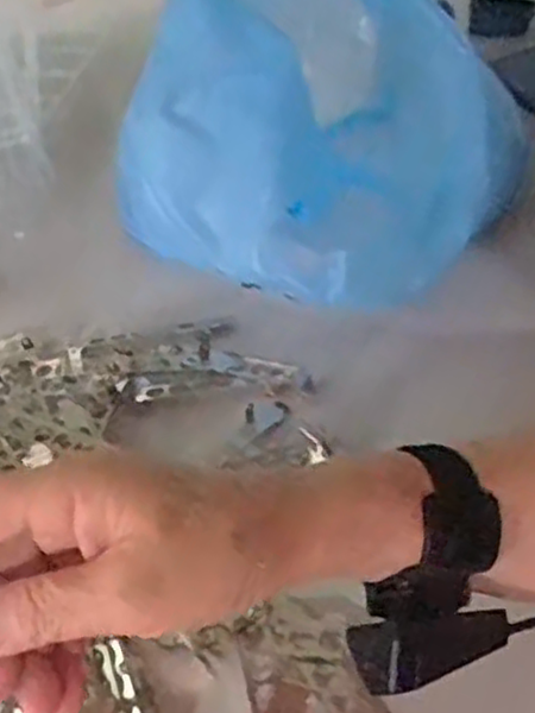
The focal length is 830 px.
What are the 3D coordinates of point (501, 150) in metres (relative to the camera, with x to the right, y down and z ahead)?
(0.183, -0.162, 0.658)

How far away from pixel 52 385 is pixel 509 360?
32.5 centimetres

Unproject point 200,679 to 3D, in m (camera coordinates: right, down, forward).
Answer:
(-0.034, 0.164, 0.418)

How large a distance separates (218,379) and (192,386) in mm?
19

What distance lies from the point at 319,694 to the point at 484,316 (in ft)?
1.011

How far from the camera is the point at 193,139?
0.586 metres

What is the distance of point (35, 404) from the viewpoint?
0.550 meters

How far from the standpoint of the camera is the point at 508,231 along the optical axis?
671 millimetres

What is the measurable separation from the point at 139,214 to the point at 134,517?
405 millimetres

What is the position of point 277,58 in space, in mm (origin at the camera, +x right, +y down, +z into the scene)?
(7, -202, 566)

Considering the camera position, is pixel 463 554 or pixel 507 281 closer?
pixel 463 554

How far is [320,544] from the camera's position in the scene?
0.307 meters

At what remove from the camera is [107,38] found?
107.1cm

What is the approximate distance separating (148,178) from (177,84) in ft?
0.230

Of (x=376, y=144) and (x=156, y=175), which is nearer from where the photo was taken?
(x=156, y=175)

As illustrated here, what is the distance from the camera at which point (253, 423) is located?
54.3 cm

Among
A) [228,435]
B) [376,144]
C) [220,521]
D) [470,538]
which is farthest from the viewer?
[376,144]

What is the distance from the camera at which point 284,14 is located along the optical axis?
0.691 meters

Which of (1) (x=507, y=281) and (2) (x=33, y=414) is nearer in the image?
(2) (x=33, y=414)

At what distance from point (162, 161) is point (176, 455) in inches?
8.59

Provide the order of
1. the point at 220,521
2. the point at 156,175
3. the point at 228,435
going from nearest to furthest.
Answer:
the point at 220,521 < the point at 228,435 < the point at 156,175

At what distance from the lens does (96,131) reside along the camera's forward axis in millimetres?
943

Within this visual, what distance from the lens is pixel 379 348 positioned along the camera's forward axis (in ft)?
1.990
